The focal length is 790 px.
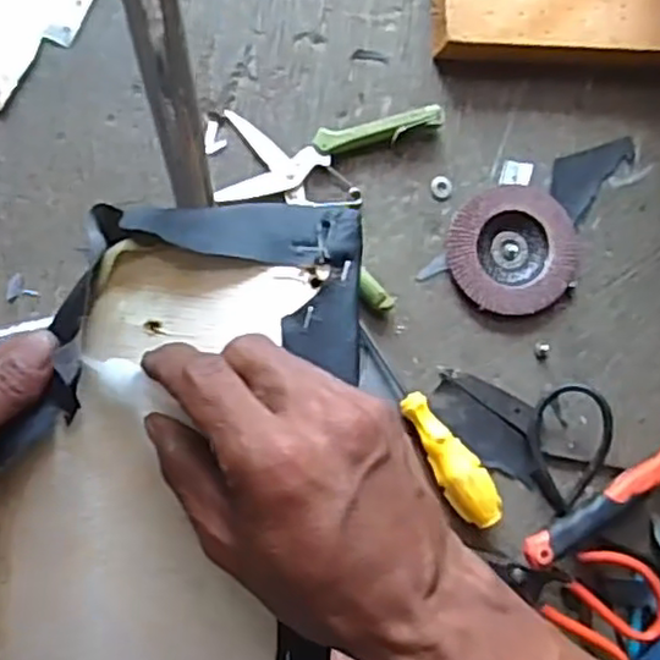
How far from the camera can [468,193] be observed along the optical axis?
0.610 metres

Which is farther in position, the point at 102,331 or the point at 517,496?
the point at 517,496

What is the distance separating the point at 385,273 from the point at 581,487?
217 millimetres

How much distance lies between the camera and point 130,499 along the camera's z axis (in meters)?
0.343

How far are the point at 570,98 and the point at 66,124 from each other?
1.264ft

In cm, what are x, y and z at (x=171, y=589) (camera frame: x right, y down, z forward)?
(-7.0, 11.4, 33.9)

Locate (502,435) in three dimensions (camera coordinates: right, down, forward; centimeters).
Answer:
(12.9, 8.0, 60.0)

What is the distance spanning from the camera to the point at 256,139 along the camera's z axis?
585 mm

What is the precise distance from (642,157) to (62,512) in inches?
20.27

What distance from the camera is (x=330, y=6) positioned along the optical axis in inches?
23.84

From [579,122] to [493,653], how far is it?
46.1 cm

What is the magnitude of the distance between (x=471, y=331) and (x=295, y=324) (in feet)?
0.920

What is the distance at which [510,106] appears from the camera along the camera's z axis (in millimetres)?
623

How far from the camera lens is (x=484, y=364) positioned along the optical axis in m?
0.600

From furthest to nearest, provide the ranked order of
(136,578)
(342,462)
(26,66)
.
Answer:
(26,66) > (136,578) > (342,462)

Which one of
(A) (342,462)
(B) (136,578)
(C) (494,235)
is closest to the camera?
(A) (342,462)

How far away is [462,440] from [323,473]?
354 mm

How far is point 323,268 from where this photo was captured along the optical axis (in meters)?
0.350

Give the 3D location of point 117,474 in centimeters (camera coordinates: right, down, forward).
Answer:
(-9.4, 6.5, 34.4)

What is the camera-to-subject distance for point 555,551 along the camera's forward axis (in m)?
0.565

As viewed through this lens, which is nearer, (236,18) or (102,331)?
(102,331)

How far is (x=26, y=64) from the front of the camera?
559 mm

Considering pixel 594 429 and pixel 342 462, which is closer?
pixel 342 462
